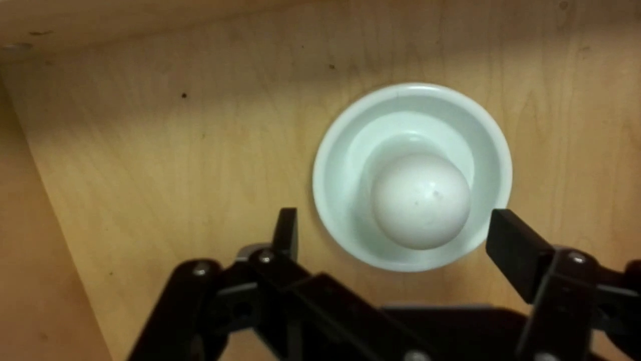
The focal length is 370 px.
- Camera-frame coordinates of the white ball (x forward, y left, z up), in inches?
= (5.8, -1.5, -0.3)
